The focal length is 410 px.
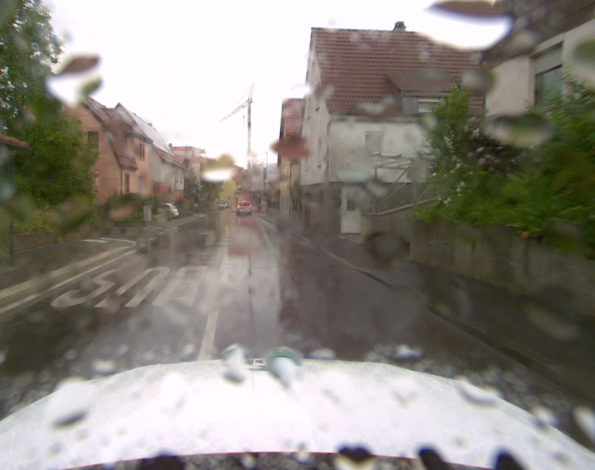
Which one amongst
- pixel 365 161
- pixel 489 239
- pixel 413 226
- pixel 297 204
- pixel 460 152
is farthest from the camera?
pixel 297 204

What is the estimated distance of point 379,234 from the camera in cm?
1310

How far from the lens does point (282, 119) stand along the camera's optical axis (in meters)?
36.4

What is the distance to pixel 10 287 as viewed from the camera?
638 centimetres

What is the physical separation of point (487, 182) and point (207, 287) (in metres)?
5.91

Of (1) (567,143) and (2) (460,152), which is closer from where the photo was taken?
(1) (567,143)

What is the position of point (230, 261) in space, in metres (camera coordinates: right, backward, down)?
(-1.79, -10.57, 0.68)

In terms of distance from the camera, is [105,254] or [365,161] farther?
[365,161]

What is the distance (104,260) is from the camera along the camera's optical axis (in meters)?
10.3

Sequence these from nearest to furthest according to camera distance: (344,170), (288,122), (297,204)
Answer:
1. (344,170)
2. (297,204)
3. (288,122)

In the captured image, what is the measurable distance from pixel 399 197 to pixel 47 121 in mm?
15866

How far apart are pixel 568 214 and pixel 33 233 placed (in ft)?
41.8

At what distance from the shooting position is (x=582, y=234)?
5.09m

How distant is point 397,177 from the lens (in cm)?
1703

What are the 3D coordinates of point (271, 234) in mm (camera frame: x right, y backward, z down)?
(-3726, -54271, -223)

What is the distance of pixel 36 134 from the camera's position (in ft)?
47.2

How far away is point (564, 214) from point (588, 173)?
1.81 ft

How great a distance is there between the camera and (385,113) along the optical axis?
705 inches

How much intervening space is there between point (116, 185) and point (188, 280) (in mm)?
21994

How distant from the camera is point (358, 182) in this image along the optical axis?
60.1 feet

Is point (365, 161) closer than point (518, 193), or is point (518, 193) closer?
point (518, 193)

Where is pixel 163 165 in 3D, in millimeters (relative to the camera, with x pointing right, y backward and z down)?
(-14542, -42233, -7461)

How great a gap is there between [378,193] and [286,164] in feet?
58.0
